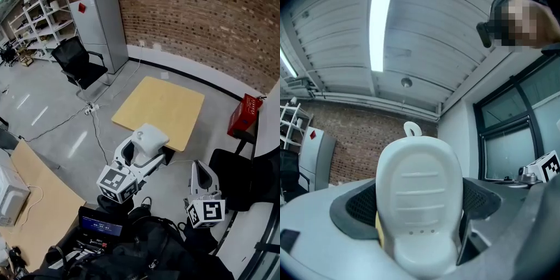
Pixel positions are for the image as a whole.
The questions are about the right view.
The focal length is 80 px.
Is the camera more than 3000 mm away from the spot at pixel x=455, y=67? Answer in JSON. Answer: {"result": false}
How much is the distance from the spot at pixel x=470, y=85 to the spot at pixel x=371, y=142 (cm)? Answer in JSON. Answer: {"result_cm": 234.3}
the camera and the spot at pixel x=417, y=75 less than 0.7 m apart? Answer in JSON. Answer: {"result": false}
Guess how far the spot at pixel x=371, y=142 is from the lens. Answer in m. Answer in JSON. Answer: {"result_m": 1.758}
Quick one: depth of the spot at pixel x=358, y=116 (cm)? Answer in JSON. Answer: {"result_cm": 176.2}
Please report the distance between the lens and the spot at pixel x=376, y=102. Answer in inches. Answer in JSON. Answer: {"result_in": 66.6}
